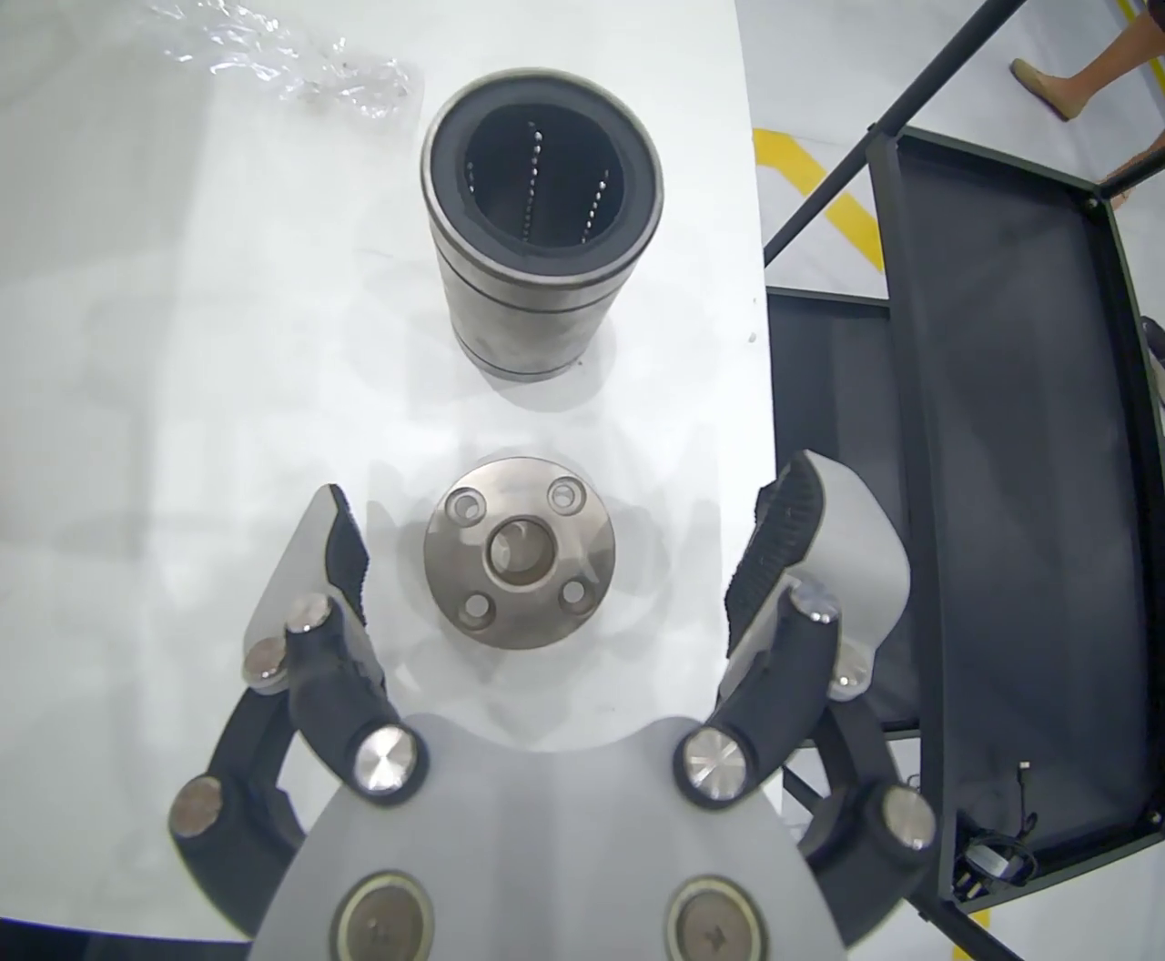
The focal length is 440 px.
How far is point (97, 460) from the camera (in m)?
0.13
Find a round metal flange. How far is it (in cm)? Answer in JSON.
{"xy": [519, 552], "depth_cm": 12.3}
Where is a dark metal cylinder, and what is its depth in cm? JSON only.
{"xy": [535, 226], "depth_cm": 13.1}
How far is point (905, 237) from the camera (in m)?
0.42
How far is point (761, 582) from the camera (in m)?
0.09
